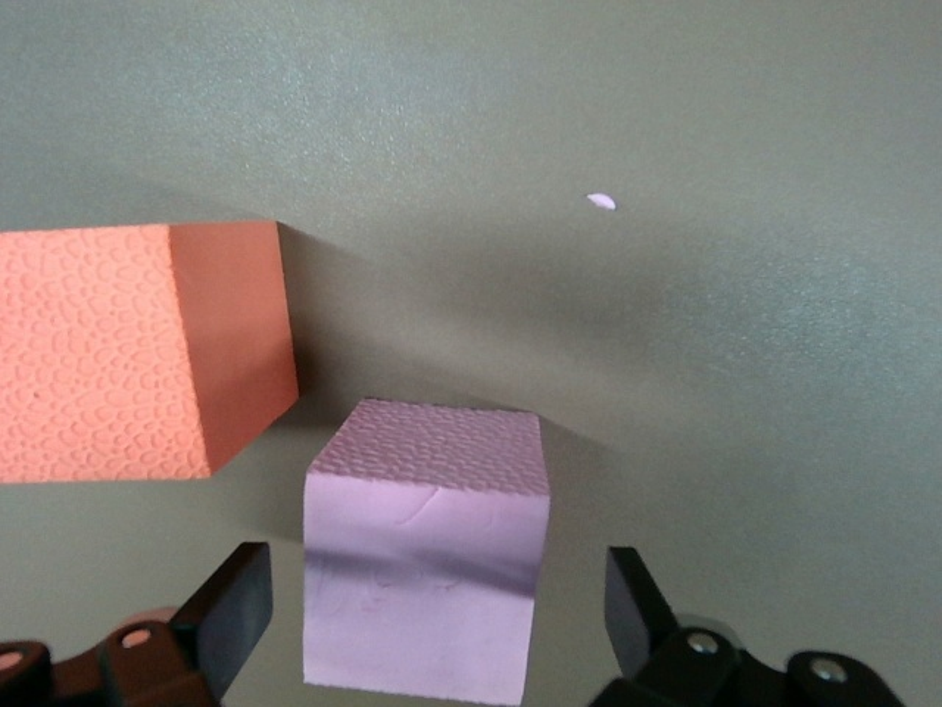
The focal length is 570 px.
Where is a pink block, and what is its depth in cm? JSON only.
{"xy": [149, 360], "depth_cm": 12.8}
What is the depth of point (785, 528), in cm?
20.0
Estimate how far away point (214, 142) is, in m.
0.17
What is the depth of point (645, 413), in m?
0.19
